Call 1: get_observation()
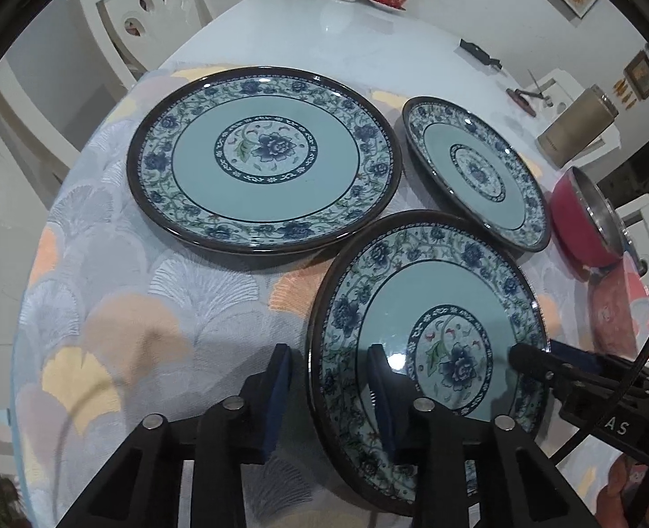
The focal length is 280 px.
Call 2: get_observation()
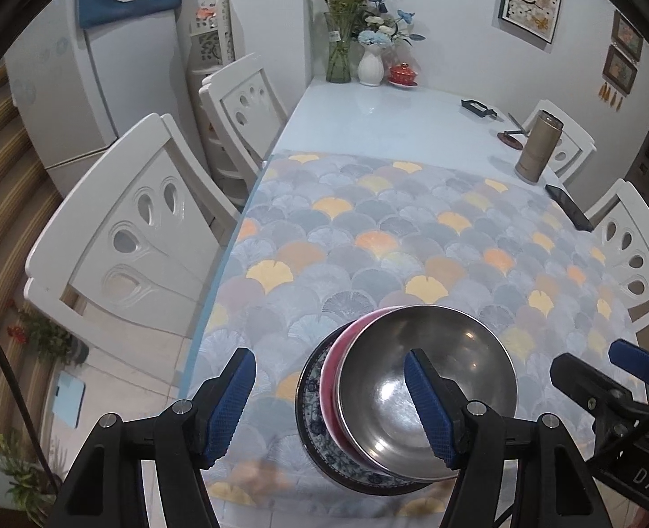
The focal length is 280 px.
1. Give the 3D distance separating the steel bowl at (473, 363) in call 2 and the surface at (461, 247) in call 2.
0.24 m
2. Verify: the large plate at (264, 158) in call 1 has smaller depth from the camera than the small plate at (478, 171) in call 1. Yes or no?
Yes
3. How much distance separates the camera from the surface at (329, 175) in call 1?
0.17 m
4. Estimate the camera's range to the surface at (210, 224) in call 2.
0.54 m
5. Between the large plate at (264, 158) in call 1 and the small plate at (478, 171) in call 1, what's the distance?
0.18 m
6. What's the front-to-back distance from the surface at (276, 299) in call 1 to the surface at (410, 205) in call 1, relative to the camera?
0.05 m
